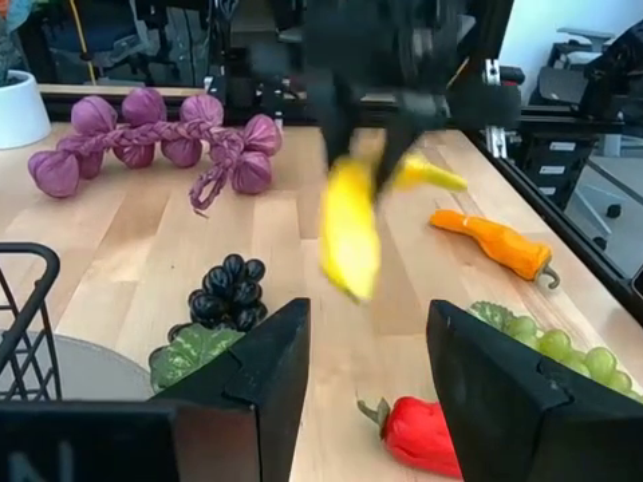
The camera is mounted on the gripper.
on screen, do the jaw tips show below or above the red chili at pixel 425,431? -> above
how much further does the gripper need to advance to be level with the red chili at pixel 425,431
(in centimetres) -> approx. 10.3 centimetres
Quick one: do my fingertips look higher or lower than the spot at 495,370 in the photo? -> higher
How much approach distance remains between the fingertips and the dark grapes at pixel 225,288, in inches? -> approx. 7.0 inches
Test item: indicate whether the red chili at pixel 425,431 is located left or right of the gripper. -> right
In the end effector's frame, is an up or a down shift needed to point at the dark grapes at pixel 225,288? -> down
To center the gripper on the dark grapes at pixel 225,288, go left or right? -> left
